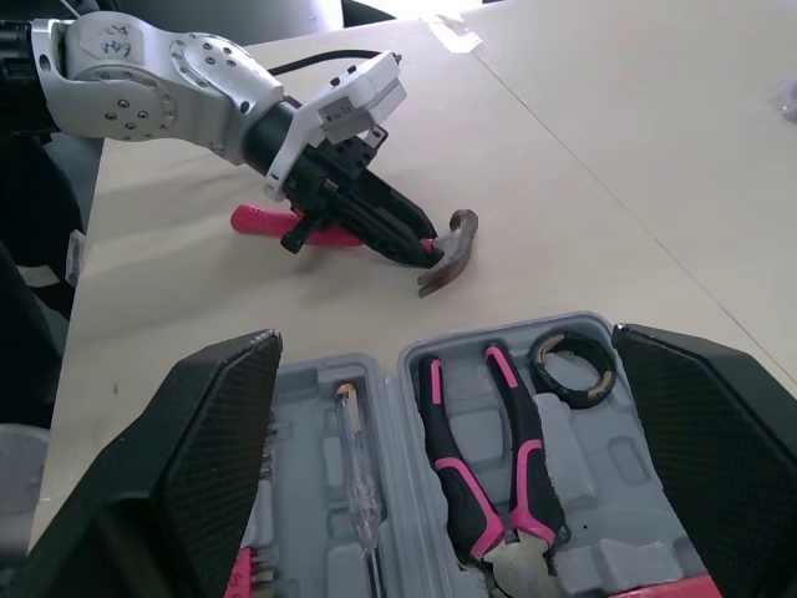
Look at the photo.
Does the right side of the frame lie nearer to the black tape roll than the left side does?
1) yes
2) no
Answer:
1) yes
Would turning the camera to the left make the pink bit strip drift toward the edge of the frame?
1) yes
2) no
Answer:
1) yes
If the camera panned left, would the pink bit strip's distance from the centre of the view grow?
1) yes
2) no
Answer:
1) yes
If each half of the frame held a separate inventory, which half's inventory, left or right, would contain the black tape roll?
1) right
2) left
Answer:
1) right
